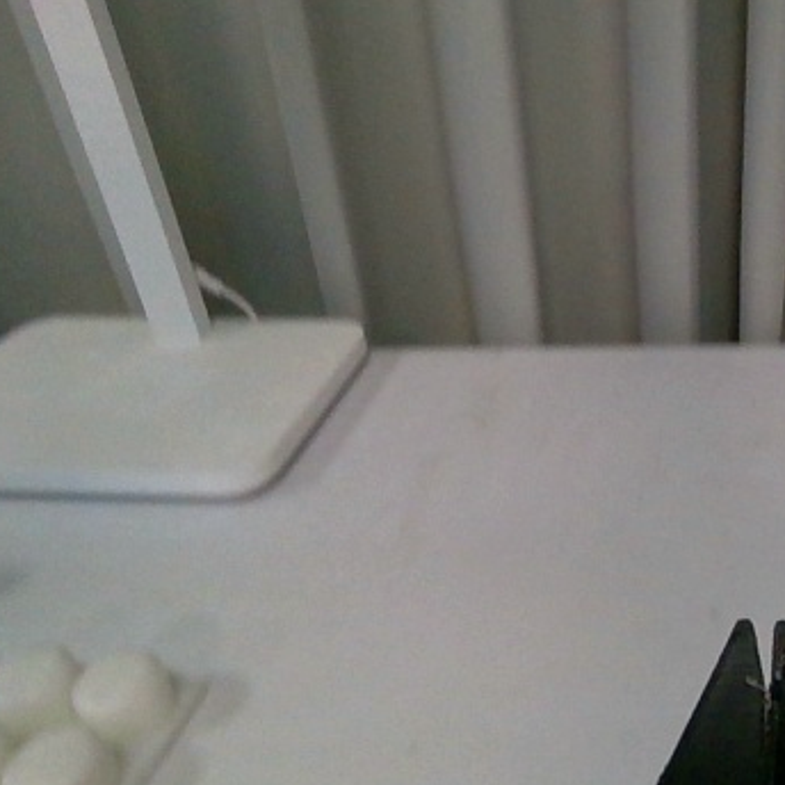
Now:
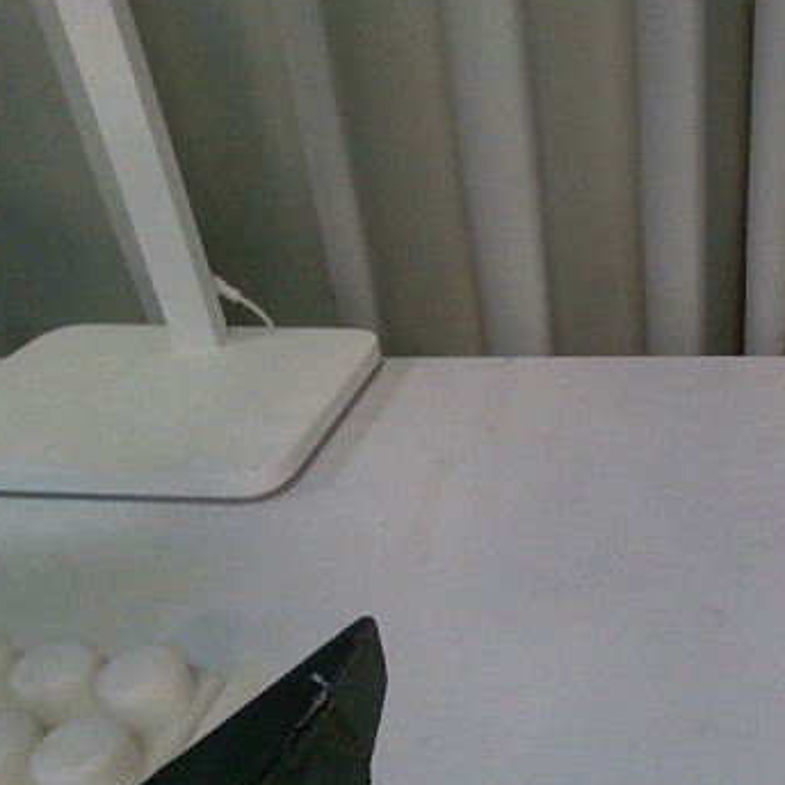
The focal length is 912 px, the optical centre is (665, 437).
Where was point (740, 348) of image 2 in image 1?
[734, 332]
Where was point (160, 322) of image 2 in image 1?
[141, 316]
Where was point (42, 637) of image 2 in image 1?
[18, 644]
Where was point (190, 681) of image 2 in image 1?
[170, 691]
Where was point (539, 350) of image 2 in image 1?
[530, 337]
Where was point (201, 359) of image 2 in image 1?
[182, 353]
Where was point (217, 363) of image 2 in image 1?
[199, 358]
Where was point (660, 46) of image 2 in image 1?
[651, 27]
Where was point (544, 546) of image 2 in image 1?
[534, 545]
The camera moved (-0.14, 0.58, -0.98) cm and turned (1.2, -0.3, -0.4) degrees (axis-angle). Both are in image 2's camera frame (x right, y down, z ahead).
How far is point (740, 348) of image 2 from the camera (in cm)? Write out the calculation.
Match in image 1: (734, 332)
Lens distortion: small
With the camera's turn undone = (734, 332) rotated by (-1.2, 0.3, 0.4) degrees = (739, 352)
Shift in y = 352 − 348 = 4 px, too small to triangulate
Depth ≈ 60.2 cm
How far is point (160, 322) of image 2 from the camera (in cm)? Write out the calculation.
Match in image 1: (141, 316)
Lens distortion: small
With the camera's turn undone = (141, 316) rotated by (-1.2, 0.3, 0.4) degrees = (149, 332)
Shift in x = 149 − 160 = -11 px
Pixels from centre = 149 − 665 = -516 px
Depth = (focal length × move right − pixels from centre × move ahead) / shift = (912 × (-0.14) − (-516) × (-0.98)) / (-11) = (-127.68 − 505.68) / (-11) = -633.36 / (-11) = 57.6 cm
